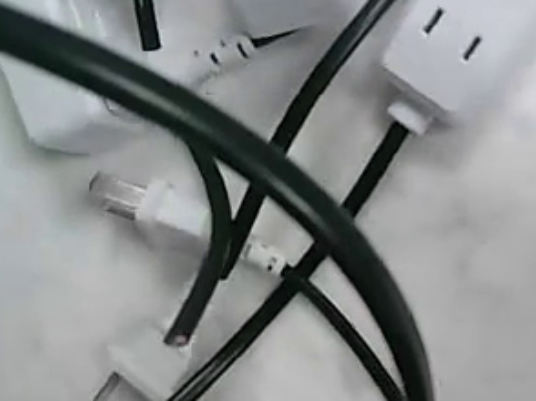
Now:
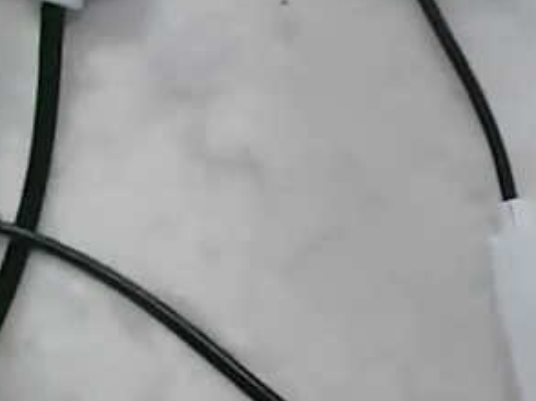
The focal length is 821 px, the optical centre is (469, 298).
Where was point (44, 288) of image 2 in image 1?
[292, 328]
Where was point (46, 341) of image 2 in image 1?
[276, 367]
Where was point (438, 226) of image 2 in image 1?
out of view
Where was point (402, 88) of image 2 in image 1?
out of view
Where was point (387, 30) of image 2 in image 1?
out of view
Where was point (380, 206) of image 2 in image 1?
out of view
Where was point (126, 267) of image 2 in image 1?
[366, 335]
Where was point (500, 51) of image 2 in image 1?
out of view
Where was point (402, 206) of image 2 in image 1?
out of view
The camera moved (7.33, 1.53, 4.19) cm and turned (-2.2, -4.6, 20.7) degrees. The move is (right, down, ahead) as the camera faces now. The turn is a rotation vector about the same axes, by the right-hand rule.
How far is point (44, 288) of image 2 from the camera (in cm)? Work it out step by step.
Same point in image 1: (292, 328)
Lens distortion: small
With the camera's turn undone = (292, 328) rotated by (2.2, 4.6, -20.7) degrees = (375, 345)
Disparity in x = 375 − 44 = 331 px
Pixels from centre = 375 − 469 = -94 px
Depth = (focal length × move right − pixels from centre × move ahead) ÷ disparity = (821 × 7.33 − (-94) × 4.19) ÷ 331 = (6017.93 − (-393.86)) ÷ 331 = 6411.79 ÷ 331 = 19.4 cm
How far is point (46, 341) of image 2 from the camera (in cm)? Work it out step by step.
Same point in image 1: (276, 367)
Lens distortion: small
With the camera's turn undone = (276, 367) rotated by (2.2, 4.6, -20.7) degrees = (374, 386)
Disparity in x = 374 − 46 = 328 px
Pixels from centre = 374 − 469 = -95 px
Depth = (focal length × move right − pixels from centre × move ahead) ÷ disparity = (821 × 7.33 − (-95) × 4.19) ÷ 328 = (6017.93 − (-398.05)) ÷ 328 = 6415.98 ÷ 328 = 19.6 cm
